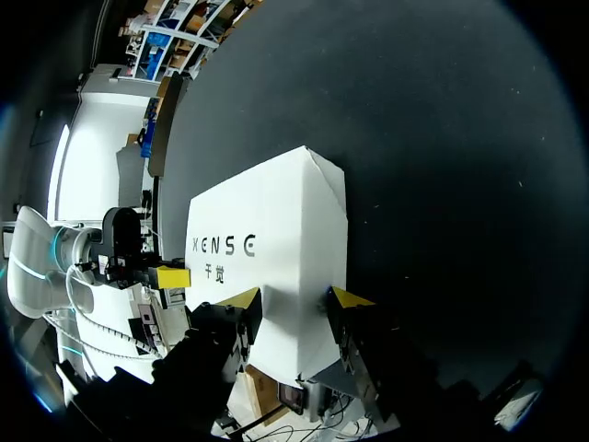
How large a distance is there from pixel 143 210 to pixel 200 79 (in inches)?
44.28

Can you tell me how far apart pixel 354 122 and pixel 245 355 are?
157mm

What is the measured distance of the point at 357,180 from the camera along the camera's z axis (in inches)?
4.82

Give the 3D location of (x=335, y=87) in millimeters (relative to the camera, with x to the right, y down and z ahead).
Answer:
(32, -111, 131)

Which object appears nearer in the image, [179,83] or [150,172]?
[150,172]

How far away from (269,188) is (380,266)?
0.086 meters

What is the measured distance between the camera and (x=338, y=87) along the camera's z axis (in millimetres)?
129

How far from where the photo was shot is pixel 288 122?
16.6 centimetres

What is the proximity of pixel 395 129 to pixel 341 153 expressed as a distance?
0.139ft

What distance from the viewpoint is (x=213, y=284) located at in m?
0.165

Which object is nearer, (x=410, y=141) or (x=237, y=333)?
(x=237, y=333)

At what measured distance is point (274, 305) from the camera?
10.9 centimetres

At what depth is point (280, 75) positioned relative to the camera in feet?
0.578

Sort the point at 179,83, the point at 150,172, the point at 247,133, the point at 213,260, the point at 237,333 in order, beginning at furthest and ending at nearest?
the point at 179,83 > the point at 150,172 > the point at 247,133 > the point at 213,260 > the point at 237,333

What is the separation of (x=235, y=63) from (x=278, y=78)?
189 mm

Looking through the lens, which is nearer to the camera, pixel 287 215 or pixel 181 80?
pixel 287 215

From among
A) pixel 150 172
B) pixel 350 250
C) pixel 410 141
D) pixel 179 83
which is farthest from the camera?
pixel 179 83

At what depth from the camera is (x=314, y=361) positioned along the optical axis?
10.1cm

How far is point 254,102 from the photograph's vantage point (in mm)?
207

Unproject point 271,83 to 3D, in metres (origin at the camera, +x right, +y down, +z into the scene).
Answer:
(-0.030, -0.164, 0.186)

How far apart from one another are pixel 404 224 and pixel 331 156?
0.233 ft

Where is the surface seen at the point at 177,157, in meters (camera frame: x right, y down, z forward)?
(-0.356, -0.189, 0.477)

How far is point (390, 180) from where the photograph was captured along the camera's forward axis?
0.351ft
